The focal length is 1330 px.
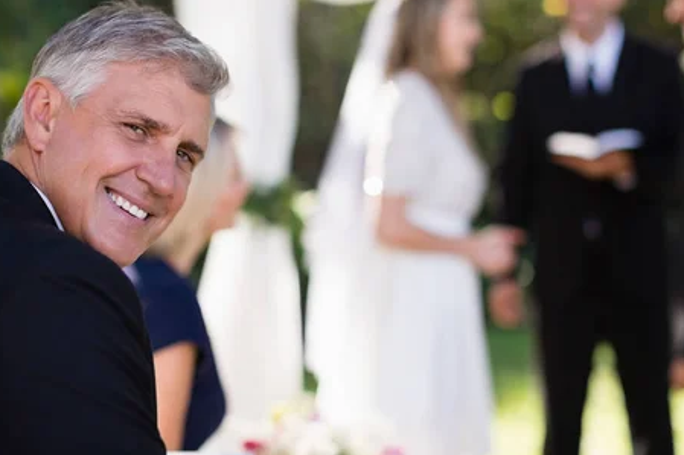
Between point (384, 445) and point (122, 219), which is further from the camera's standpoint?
point (384, 445)

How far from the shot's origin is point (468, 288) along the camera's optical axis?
493 cm

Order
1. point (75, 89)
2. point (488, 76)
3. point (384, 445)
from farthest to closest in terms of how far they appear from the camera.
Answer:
point (488, 76) > point (384, 445) > point (75, 89)

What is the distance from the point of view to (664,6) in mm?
14338

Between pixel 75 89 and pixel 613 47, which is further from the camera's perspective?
pixel 613 47

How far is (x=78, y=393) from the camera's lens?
138 centimetres

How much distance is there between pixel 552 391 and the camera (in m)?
4.88

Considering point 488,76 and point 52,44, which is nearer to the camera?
point 52,44

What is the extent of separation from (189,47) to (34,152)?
9.8 inches

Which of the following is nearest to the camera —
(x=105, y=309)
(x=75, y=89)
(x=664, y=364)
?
(x=105, y=309)

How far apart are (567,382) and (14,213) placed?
348 cm

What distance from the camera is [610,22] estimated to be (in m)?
4.95

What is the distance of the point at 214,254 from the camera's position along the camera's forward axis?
5.12 meters

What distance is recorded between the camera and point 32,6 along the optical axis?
44.6ft

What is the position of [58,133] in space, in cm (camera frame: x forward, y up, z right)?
(174, 12, -37)

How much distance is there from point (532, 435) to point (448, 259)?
3099mm

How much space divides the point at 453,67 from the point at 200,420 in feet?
7.55

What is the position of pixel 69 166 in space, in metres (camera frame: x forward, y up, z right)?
(1.73, 0.08, -0.35)

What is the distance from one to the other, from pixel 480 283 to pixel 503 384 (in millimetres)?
4672

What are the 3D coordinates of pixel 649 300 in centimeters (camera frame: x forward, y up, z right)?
(474, -26, 111)

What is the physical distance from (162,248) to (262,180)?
191 cm

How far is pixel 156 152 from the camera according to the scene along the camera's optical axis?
68.8 inches

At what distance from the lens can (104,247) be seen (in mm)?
1755
